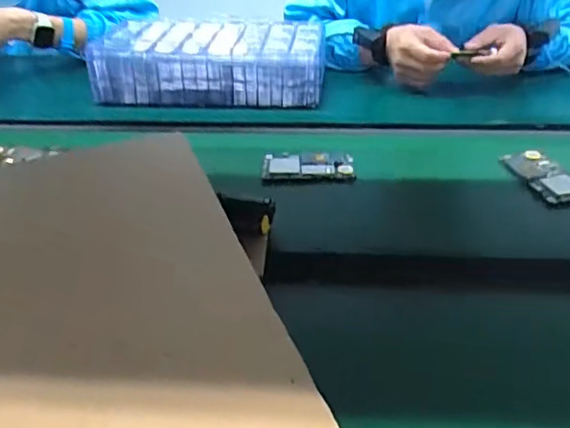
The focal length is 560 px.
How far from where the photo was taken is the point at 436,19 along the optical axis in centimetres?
108.6

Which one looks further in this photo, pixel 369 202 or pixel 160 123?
pixel 160 123

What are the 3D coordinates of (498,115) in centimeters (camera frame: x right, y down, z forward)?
(41.5, -19.2, 108.4)

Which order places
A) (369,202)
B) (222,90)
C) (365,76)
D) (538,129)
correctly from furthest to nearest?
(365,76)
(222,90)
(538,129)
(369,202)

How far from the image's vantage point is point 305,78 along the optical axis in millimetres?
891

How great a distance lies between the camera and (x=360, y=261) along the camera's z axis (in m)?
0.726

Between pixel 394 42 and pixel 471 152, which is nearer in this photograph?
pixel 471 152

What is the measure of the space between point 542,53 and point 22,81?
103.5 centimetres

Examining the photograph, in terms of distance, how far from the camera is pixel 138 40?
3.044 ft

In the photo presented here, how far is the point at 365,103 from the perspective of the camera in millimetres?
975

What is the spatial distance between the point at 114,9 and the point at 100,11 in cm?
3.3

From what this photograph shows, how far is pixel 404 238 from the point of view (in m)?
0.741

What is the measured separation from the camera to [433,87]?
3.444 feet

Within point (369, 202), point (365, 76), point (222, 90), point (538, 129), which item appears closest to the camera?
point (369, 202)

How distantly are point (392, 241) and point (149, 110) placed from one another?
1.478 ft

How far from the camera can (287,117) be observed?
3.085 ft

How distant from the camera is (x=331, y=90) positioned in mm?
1015

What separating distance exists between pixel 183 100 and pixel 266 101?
0.450 ft

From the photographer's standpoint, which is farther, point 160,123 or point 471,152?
point 160,123

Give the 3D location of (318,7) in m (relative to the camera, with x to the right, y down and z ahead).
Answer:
(0.064, -0.394, 1.065)

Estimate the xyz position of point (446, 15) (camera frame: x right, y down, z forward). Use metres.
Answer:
(0.314, -0.386, 1.085)

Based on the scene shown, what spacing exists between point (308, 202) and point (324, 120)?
274 millimetres

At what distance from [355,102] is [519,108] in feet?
1.132
